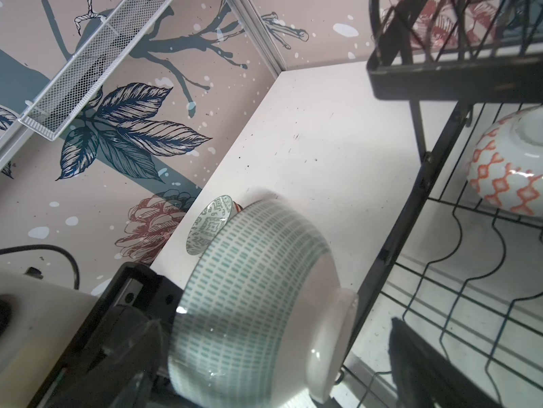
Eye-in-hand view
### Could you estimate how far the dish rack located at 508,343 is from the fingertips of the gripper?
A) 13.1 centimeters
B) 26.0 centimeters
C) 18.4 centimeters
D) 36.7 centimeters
B) 26.0 centimeters

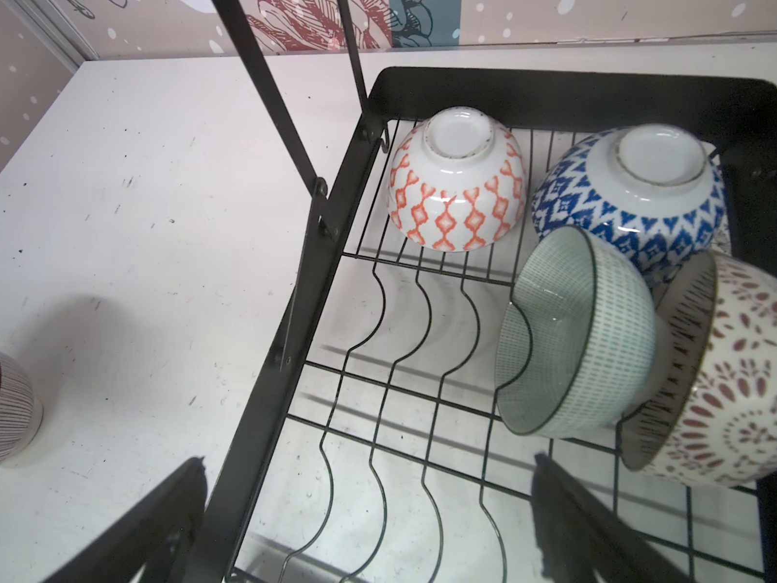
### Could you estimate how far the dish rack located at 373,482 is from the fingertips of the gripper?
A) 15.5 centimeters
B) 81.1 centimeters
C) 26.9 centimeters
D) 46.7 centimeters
A) 15.5 centimeters

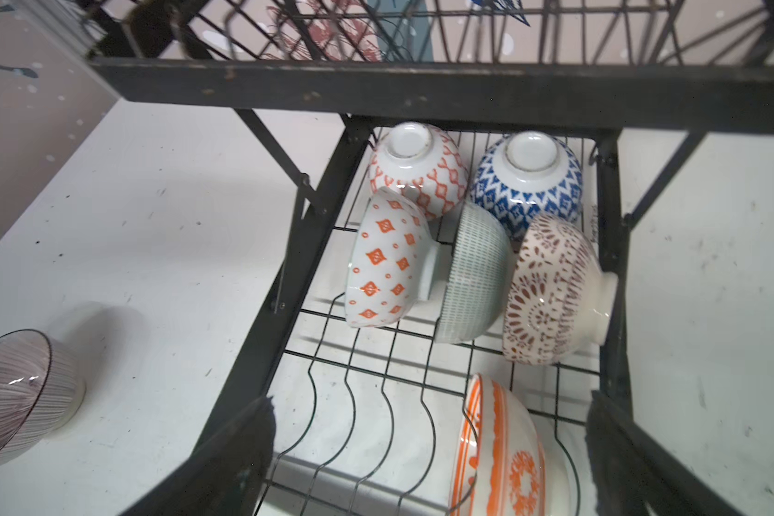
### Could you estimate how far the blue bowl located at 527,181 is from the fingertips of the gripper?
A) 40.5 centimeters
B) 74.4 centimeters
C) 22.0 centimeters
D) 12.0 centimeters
C) 22.0 centimeters

